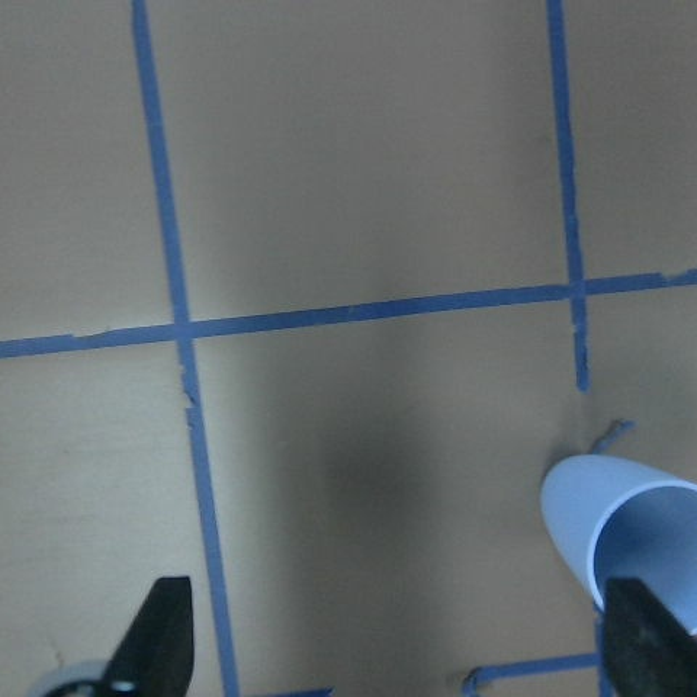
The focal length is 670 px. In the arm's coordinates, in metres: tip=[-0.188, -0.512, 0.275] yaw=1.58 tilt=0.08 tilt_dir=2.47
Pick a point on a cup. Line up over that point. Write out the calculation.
Cup: at (693, 559)
Where the gripper would land: (340, 416)
Offset right in the image ~ 0.207 m
Offset up in the image ~ -0.084 m
Image right, in the arm's axes = (cos(yaw), sin(yaw)) = (cos(1.58), sin(1.58)) = (-0.009, 1.000)
Image up, in the arm's axes = (-sin(yaw), cos(yaw)) = (-1.000, -0.009)
Move = offset right * image right + offset up * image up = 0.207 * (-0.009, 1.000) + (-0.084) * (-1.000, -0.009) = (0.082, 0.208) m
New position = tip + move = (-0.188, -0.512) + (0.082, 0.208) = (-0.106, -0.304) m
Length of the move = sqrt(0.082**2 + 0.208**2) = 0.224 m
Lined up already (within 0.02 m)? 0.224 >= 0.02, so no
